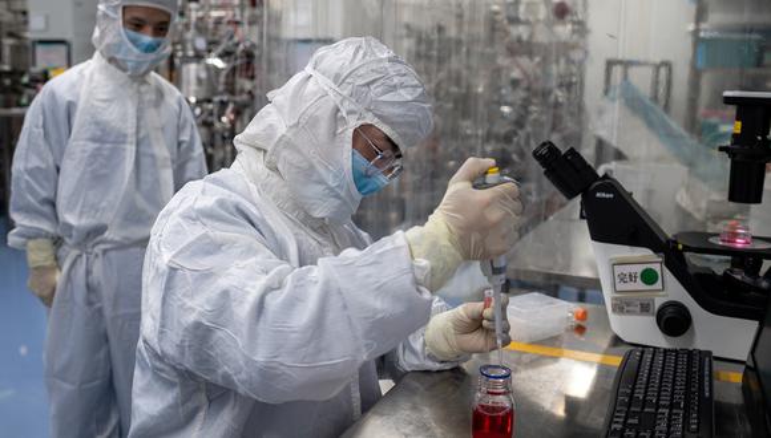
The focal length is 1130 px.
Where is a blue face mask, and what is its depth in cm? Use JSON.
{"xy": [366, 179], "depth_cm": 181.2}
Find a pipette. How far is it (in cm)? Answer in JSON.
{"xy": [497, 267], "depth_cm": 172.3}
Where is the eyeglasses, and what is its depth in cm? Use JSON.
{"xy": [383, 161], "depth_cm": 181.5}
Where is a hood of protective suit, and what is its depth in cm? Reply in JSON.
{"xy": [332, 120], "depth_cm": 176.9}
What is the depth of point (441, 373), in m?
1.940
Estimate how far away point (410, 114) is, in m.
1.783
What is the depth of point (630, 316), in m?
2.103
